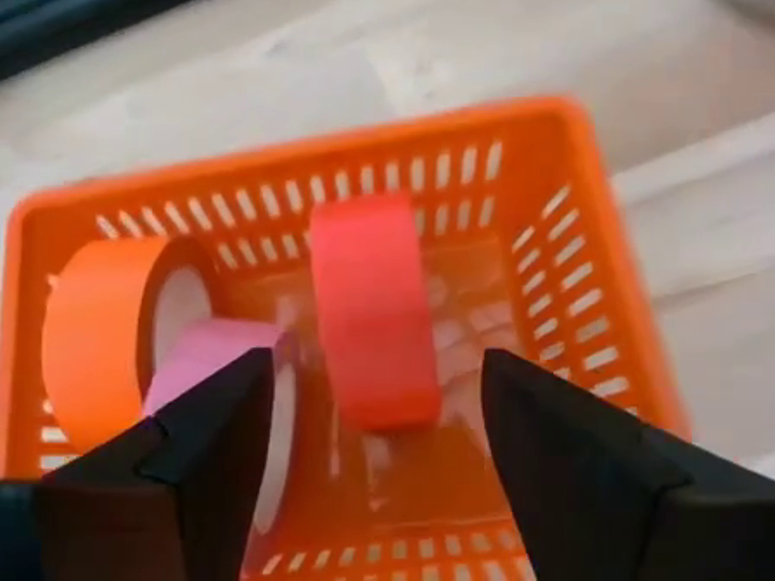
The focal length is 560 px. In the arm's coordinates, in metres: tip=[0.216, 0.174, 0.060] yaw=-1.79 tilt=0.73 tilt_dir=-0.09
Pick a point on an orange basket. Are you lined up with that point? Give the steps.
Orange basket: at (526, 253)
Where the gripper would land if lowered straight down: (378, 392)
Gap right in the image ≈ 0.046 m
Gap up in the image ≈ 0.045 m
Image right, in the arm's axes = (cos(yaw), sin(yaw)) = (cos(-1.79), sin(-1.79)) = (-0.217, -0.976)
Image up, in the arm's axes = (-sin(yaw), cos(yaw)) = (0.976, -0.217)
Move = gap right × image right + gap up × image up = 0.046 × (-0.217, -0.976) + 0.045 × (0.976, -0.217) = (0.034, -0.055) m
Goal = tip + move = (0.216, 0.174) + (0.034, -0.055) = (0.250, 0.119) m
Length of the move = √(0.034² + (-0.055)²) = 0.065 m
Lined up (within 0.02 m)? 0.065 ≥ 0.02, so no
